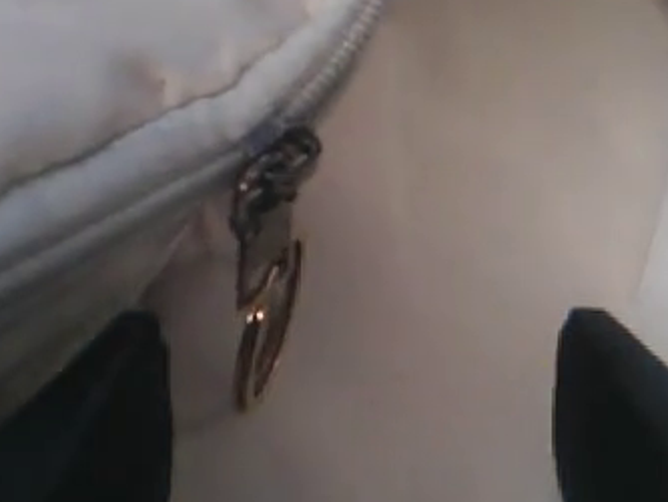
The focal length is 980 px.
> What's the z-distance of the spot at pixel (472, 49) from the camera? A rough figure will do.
about 0.20 m
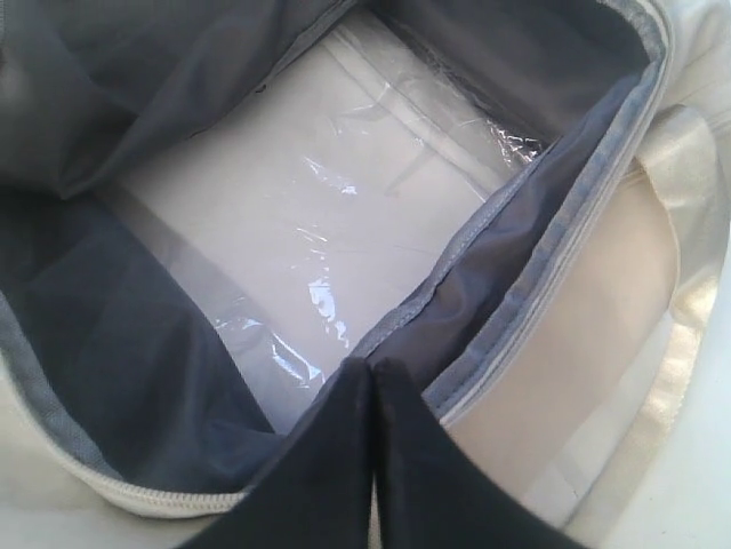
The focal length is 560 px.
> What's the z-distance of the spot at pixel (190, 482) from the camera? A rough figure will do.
about 0.16 m
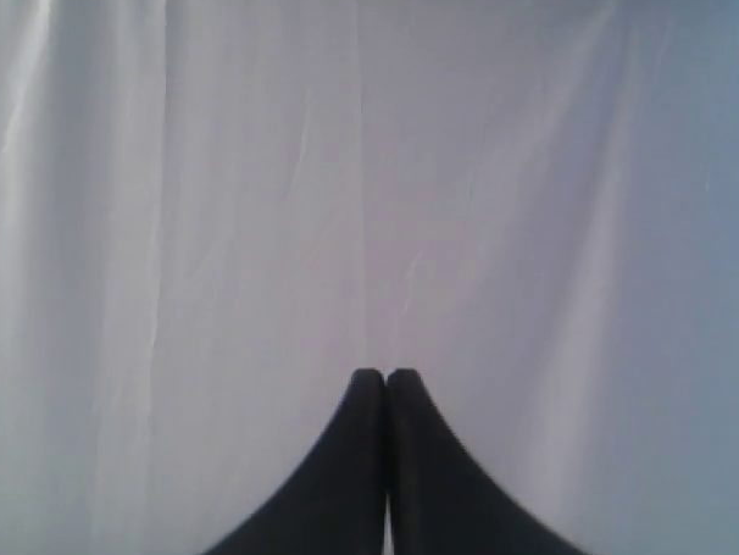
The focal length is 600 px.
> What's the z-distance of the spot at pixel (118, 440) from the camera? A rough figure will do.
about 0.38 m
